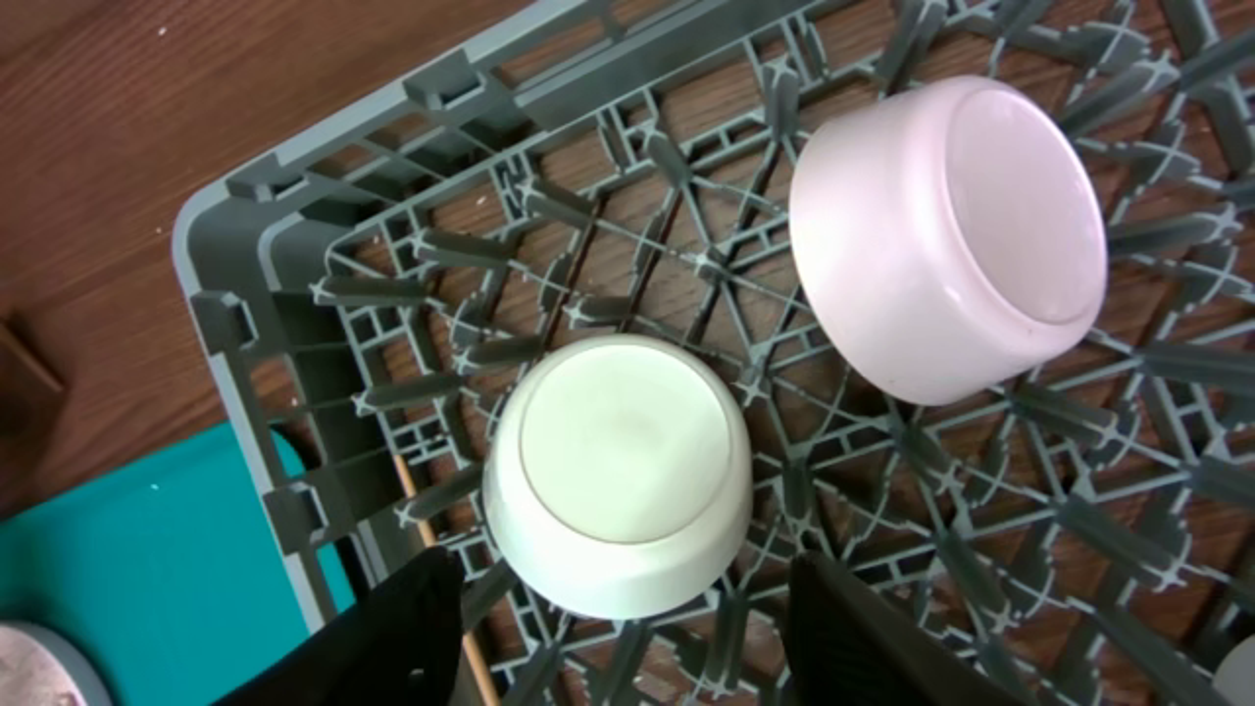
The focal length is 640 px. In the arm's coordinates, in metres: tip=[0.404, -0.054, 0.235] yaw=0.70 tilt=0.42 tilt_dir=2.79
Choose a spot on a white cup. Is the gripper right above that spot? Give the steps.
White cup: at (948, 218)
Going straight down, the gripper lands at: (711, 417)
Gap right in the picture ≈ 0.072 m
Gap up in the picture ≈ 0.068 m
Picture right, in the arm's axes = (cos(yaw), sin(yaw)) = (cos(0.70), sin(0.70)) = (0.765, 0.644)
Picture up, in the arm's axes = (-sin(yaw), cos(yaw)) = (-0.644, 0.765)
Move = gap right × picture right + gap up × picture up = 0.072 × (0.765, 0.644) + 0.068 × (-0.644, 0.765) = (0.011, 0.098) m
Target = tip + move = (0.404, -0.054) + (0.011, 0.098) = (0.415, 0.044) m
Distance to move = √(0.011² + 0.098²) = 0.099 m
Lined up (within 0.02 m)? 0.099 ≥ 0.02, so no
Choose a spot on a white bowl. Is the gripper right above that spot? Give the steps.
White bowl: at (616, 479)
Going straight down, the gripper lands at: (711, 417)
Gap right in the picture ≈ -0.032 m
Gap up in the picture ≈ -0.021 m
Picture right, in the arm's axes = (cos(yaw), sin(yaw)) = (cos(0.70), sin(0.70)) = (0.765, 0.644)
Picture up, in the arm's axes = (-sin(yaw), cos(yaw)) = (-0.644, 0.765)
Move = gap right × picture right + gap up × picture up = -0.032 × (0.765, 0.644) + (-0.021) × (-0.644, 0.765) = (-0.011, -0.037) m
Target = tip + move = (0.404, -0.054) + (-0.011, -0.037) = (0.393, -0.091) m
Distance to move = √((-0.011)² + (-0.037)²) = 0.039 m
Lined up (within 0.02 m)? 0.039 ≥ 0.02, so no
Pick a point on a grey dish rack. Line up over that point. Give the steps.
Grey dish rack: at (495, 146)
Going straight down, the gripper lands at: (711, 417)
Gap right in the picture ≈ -0.116 m
Gap up in the picture ≈ 0.124 m
Picture right, in the arm's axes = (cos(yaw), sin(yaw)) = (cos(0.70), sin(0.70)) = (0.765, 0.644)
Picture up, in the arm's axes = (-sin(yaw), cos(yaw)) = (-0.644, 0.765)
Move = gap right × picture right + gap up × picture up = -0.116 × (0.765, 0.644) + 0.124 × (-0.644, 0.765) = (-0.169, 0.020) m
Target = tip + move = (0.404, -0.054) + (-0.169, 0.020) = (0.235, -0.034) m
Distance to move = √((-0.169)² + 0.020²) = 0.170 m
Lined up already (within 0.02 m)? 0.170 ≥ 0.02, so no
